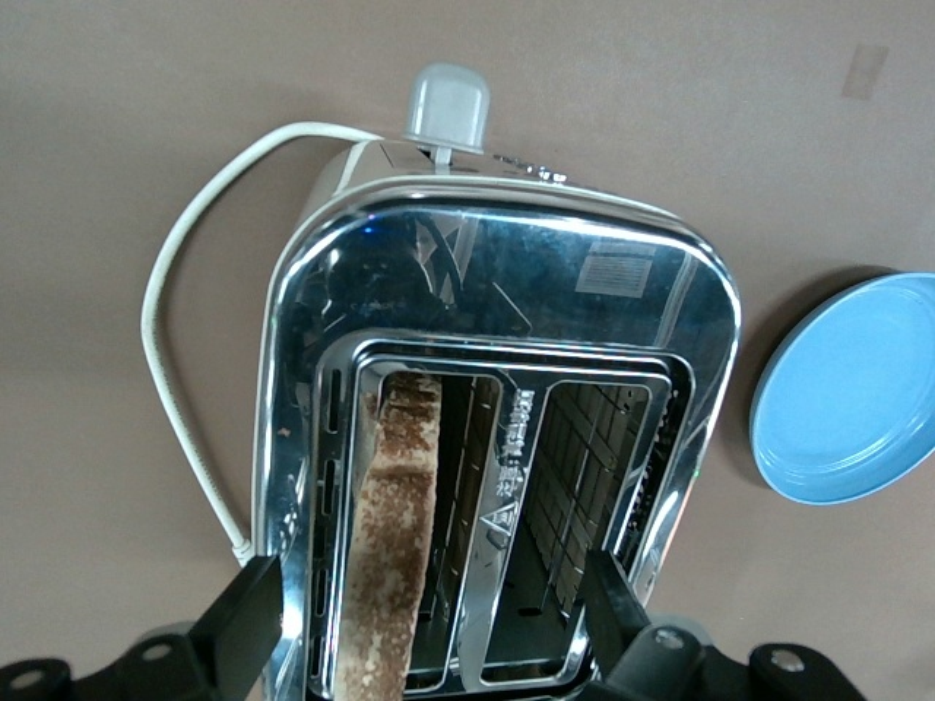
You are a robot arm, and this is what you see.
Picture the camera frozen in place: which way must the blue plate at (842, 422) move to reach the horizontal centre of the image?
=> left
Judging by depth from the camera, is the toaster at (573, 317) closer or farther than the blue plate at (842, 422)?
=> closer
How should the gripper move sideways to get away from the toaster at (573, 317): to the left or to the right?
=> left
